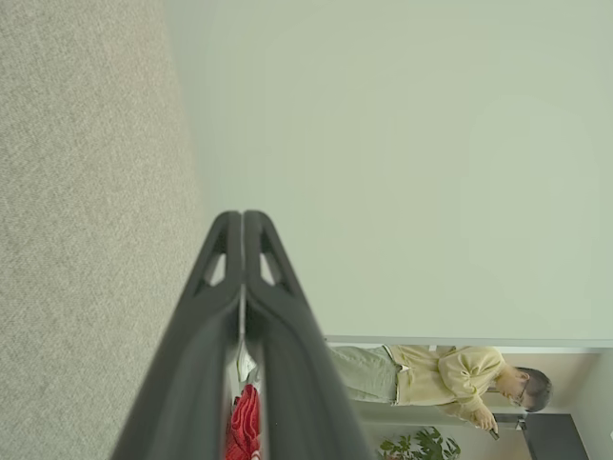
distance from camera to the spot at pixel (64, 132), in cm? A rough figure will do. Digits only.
19

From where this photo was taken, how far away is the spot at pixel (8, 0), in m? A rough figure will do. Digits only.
0.15

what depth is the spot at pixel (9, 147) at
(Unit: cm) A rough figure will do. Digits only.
16

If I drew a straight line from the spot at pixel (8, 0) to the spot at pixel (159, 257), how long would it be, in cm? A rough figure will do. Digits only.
20

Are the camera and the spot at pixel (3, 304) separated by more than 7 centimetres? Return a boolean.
True

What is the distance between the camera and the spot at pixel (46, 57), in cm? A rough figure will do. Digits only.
18

